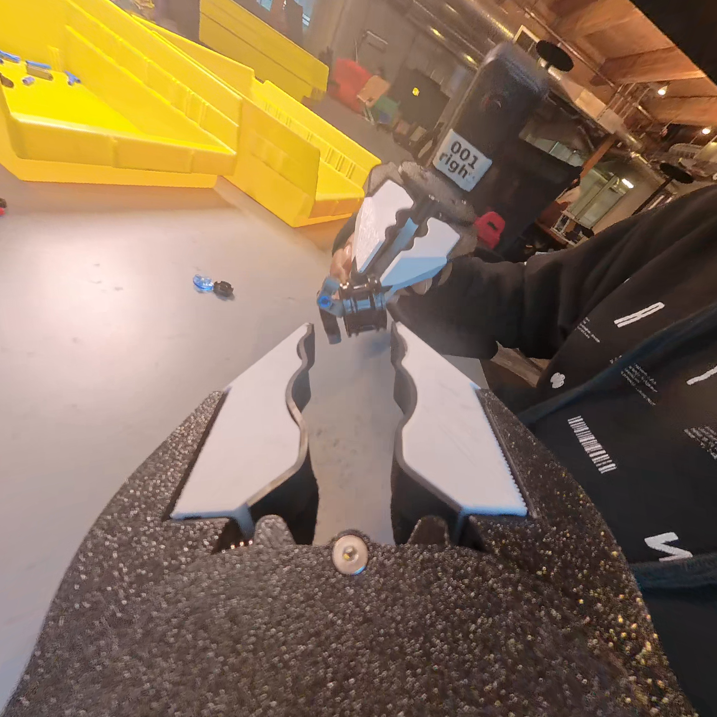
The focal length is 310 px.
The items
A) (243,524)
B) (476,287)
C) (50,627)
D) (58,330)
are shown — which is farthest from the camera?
(476,287)

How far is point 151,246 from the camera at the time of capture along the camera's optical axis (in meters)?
0.263

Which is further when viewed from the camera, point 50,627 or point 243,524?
point 50,627

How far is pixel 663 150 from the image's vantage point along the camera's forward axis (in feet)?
16.227

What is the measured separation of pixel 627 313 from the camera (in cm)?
25.3

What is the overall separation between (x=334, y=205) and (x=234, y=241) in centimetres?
17.7

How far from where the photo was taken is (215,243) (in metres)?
0.312

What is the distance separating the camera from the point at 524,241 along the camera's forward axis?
3430 mm

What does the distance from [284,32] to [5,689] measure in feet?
12.720

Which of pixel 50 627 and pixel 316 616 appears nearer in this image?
pixel 316 616

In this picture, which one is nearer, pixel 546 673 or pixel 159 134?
pixel 546 673

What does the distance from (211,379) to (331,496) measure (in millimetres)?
107

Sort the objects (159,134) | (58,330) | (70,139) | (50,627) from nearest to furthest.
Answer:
(50,627) < (58,330) < (70,139) < (159,134)

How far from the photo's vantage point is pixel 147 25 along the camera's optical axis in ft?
1.216

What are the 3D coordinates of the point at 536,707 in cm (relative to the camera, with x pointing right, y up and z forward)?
(2.2, -4.3, 3.8)

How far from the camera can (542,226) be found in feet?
10.857

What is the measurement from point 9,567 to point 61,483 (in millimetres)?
31

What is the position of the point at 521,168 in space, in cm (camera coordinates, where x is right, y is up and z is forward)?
(62.4, 72.6, 118.4)

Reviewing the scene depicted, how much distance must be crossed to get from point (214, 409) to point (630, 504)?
22.8 centimetres

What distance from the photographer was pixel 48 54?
0.388 meters

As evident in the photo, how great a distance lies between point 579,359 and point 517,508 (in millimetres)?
259

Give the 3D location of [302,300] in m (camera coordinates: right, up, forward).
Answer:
(-0.058, 0.059, 0.314)

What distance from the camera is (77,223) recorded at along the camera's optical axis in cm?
24.1
